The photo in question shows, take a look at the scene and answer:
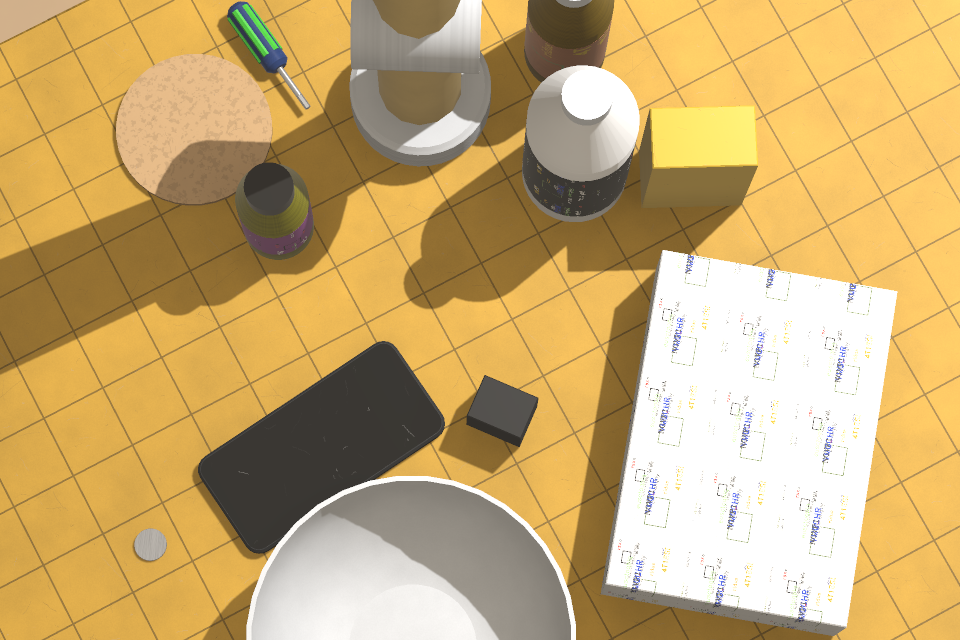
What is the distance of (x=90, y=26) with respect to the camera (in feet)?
5.83

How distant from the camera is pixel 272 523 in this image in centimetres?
170.3

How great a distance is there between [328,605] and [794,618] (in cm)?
28.6

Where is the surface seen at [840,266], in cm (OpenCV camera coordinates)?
(23.0, -3.4, 174.8)

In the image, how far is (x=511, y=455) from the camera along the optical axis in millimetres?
1722

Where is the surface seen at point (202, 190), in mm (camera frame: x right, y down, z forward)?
(-177, -83, 1750)

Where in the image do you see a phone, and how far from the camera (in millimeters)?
[321,445], 1713 millimeters

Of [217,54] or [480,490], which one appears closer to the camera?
[480,490]

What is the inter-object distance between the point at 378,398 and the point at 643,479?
0.18m

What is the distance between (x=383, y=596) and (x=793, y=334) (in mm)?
300

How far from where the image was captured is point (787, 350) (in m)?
1.68

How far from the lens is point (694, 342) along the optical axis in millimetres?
1678

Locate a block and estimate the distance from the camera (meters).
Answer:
[502,411], 1.693 meters

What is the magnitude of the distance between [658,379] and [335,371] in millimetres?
206

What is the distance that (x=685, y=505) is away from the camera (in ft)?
5.44

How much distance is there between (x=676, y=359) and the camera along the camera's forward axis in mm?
1676

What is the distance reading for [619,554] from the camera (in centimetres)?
165.1

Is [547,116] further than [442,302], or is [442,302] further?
[442,302]
